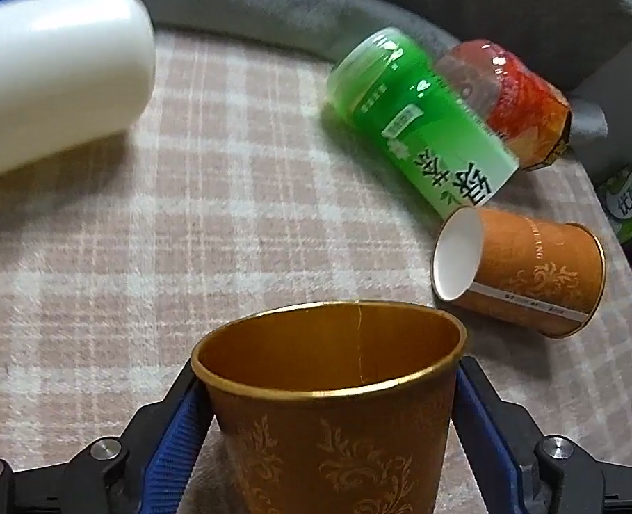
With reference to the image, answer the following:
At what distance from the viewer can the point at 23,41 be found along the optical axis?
4.44 inches

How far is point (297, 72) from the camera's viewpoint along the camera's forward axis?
0.907 ft

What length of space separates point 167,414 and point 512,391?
203 mm

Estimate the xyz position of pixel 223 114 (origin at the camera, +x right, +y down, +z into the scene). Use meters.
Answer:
(-0.053, -0.080, 0.230)

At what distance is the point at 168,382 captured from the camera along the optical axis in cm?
15.3

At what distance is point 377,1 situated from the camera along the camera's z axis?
0.281 meters

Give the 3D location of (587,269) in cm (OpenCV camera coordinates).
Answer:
(14.8, 0.7, 20.1)

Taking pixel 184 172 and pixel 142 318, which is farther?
pixel 184 172

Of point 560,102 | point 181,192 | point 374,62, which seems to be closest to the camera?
point 181,192

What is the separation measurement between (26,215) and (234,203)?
101 mm

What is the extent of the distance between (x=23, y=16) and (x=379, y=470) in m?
0.186

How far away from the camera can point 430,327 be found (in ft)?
0.400

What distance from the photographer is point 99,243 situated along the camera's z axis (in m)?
0.166

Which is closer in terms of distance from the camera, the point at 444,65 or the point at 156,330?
the point at 156,330

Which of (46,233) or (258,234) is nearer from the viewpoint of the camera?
(46,233)

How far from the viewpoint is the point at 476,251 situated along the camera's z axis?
0.649 ft

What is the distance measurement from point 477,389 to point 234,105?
0.676 ft

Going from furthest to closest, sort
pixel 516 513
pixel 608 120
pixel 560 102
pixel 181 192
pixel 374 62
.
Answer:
pixel 608 120 > pixel 560 102 > pixel 374 62 > pixel 181 192 > pixel 516 513

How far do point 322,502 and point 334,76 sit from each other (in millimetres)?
221

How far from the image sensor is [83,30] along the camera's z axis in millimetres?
129

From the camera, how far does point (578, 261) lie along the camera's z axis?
20.1cm

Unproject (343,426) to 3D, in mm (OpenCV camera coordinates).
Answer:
(5, 33, 80)

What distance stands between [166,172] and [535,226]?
19.0cm
